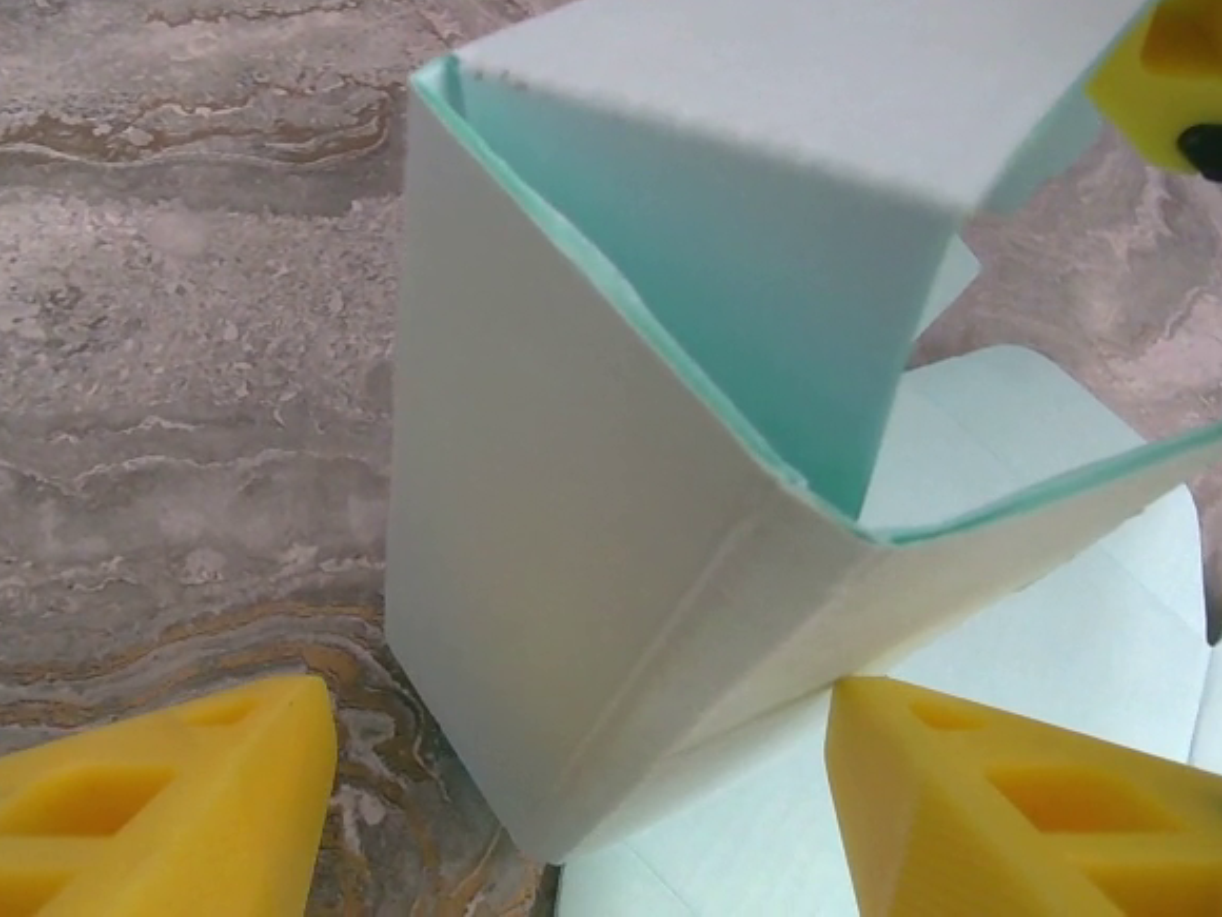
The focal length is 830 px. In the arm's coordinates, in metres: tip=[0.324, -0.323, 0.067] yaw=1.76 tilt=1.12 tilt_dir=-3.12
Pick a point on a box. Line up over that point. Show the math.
Box: at (601, 540)
Going straight down, the gripper lands at: (580, 723)
Offset right in the picture ≈ -0.010 m (measured in the arm's xy plane; from this camera angle, the point appears right of the landing spot)
Offset up in the picture ≈ 0.005 m
Picture right, in the arm's axes = (cos(yaw), sin(yaw)) = (cos(1.76), sin(1.76)) = (-0.188, 0.982)
Picture up, in the arm's axes = (-sin(yaw), cos(yaw)) = (-0.982, -0.188)
Move = offset right × picture right + offset up × picture up = -0.010 × (-0.188, 0.982) + 0.005 × (-0.982, -0.188) = (-0.003, -0.011) m
Target = tip + move = (0.324, -0.323) + (-0.003, -0.011) = (0.321, -0.334) m
Distance to move = √((-0.003)² + (-0.011)²) = 0.011 m
Lined up before the move (within 0.02 m)? 0.011 < 0.02, so yes
